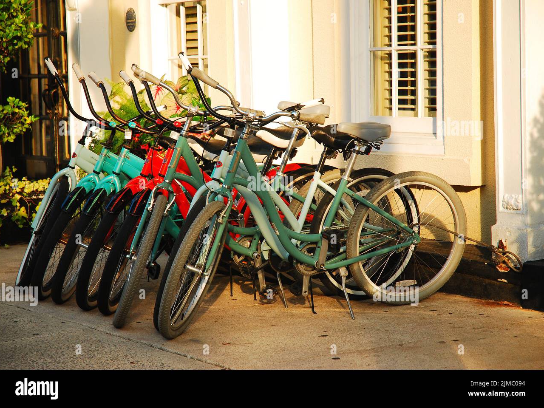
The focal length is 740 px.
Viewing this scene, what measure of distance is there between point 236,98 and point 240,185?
2.46 metres

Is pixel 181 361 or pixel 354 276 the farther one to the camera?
pixel 354 276

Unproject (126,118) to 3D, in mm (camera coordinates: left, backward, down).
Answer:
(1271, -6450, -750)

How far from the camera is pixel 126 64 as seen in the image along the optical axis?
786cm

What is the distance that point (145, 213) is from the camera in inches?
170

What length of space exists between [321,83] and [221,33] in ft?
4.02

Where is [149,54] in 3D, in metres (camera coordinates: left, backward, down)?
(1.25, -7.55, -1.53)

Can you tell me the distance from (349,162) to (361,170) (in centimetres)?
43

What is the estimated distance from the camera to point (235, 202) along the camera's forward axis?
487 cm

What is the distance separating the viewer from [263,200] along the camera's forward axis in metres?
4.43

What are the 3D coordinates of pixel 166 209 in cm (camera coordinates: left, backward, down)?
(62, -431, 3)

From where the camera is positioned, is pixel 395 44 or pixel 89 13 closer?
pixel 395 44

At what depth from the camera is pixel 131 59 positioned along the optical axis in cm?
774

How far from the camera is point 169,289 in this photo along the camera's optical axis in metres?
3.95

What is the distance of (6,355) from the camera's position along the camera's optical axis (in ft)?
13.2

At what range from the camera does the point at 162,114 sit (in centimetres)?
524

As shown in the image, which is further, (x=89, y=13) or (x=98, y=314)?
(x=89, y=13)

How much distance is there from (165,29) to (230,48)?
44.1 inches

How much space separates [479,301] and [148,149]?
246cm

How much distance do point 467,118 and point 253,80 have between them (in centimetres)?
207

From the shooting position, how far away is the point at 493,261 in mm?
4796
